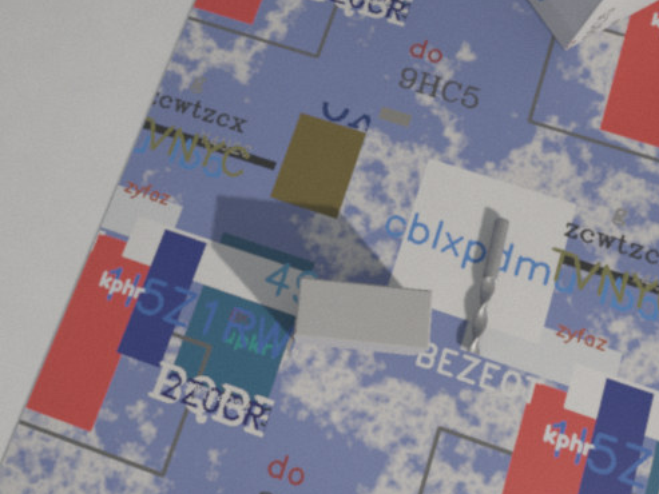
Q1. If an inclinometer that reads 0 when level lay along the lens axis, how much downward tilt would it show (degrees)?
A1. 77

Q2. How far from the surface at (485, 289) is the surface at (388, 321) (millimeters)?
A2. 64

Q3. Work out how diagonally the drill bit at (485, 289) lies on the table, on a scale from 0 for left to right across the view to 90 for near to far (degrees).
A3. 75

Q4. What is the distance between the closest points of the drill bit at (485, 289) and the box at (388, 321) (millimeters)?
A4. 23

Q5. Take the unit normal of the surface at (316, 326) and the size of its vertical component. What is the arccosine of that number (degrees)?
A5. 0

